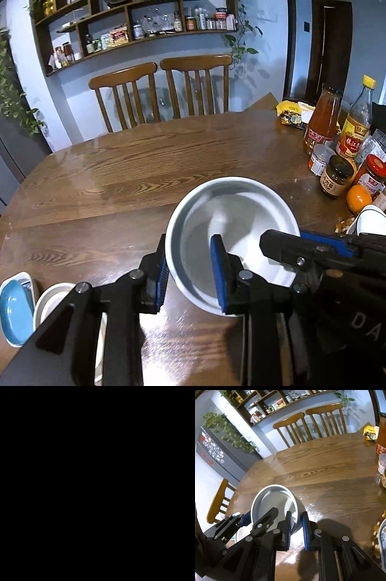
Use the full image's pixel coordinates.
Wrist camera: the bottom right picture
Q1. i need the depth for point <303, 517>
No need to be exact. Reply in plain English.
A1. Approximately 11 centimeters.

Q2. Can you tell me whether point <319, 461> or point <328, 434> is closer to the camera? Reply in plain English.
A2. I'd say point <319, 461>.

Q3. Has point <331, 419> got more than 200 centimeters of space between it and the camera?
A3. no

